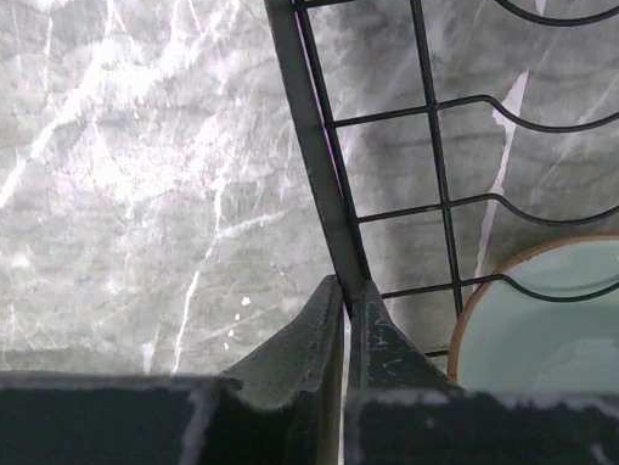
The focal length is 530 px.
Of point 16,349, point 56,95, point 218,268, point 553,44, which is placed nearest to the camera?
point 553,44

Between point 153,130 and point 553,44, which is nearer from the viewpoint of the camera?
point 553,44

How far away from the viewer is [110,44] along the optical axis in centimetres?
18.0

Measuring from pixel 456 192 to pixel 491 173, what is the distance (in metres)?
0.016

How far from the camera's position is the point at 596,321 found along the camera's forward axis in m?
0.185

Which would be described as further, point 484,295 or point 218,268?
point 218,268

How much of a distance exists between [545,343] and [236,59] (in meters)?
0.150

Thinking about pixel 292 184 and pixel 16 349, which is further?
pixel 16 349

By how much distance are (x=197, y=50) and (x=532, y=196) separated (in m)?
0.136

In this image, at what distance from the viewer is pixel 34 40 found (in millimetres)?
181

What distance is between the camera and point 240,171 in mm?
203

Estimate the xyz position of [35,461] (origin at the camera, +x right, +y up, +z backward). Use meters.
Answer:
(-0.016, -0.014, -0.033)

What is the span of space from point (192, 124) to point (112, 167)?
1.43 inches

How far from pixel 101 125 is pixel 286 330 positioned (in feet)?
0.424

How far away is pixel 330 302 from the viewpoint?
11.8cm

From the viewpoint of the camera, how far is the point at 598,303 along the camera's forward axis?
0.611 ft

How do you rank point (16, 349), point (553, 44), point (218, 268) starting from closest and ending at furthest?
1. point (553, 44)
2. point (218, 268)
3. point (16, 349)

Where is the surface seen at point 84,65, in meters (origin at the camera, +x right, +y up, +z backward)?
(-0.074, 0.056, -0.184)

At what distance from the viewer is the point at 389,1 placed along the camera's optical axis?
16.7 cm

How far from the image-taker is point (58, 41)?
0.181 meters

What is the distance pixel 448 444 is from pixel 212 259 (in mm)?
201

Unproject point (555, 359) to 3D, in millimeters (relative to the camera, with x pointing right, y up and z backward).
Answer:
(91, -47, -184)

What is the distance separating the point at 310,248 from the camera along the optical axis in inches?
8.68
